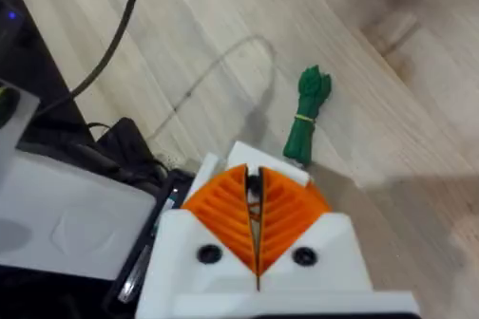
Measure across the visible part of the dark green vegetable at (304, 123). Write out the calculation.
Real size ≈ 9.6 cm
Edges: (294, 160), (319, 69)
Size in pixels = sqrt((319 - 294)^2 + (160 - 69)^2) = 94 px
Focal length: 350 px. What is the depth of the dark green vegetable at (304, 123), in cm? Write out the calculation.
Depth = focal length * real size / size in pixels = 350 * 9.6 / 94 = 35.7 cm
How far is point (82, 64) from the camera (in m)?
0.51
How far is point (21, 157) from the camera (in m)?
0.16
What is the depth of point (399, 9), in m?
0.35
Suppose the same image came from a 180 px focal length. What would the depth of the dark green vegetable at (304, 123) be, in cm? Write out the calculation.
Depth = focal length * real size / size in pixels = 180 * 9.6 / 94 = 18.4 cm
